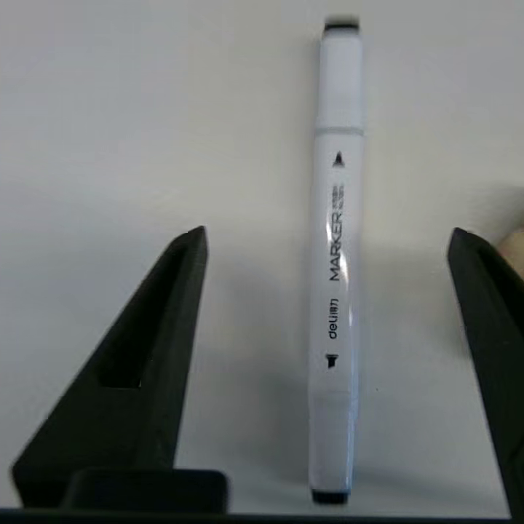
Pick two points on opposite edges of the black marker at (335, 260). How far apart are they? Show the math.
Physical span ≈ 1.6 cm
Endpoints: (311, 260), (359, 261)
Apparent span = √((359 − 311)² + (261 − 260)²) = 48 px
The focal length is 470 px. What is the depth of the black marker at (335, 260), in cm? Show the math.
Distance = focal length × physical span ÷ apparent span = 470 × 1.6 ÷ 48 = 15.7 cm
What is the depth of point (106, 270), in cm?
16.5
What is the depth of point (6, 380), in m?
0.162
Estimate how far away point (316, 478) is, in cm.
14.2
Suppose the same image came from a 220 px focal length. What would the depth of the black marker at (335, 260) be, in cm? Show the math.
Distance = focal length × physical span ÷ apparent span = 220 × 1.6 ÷ 48 = 7.3 cm
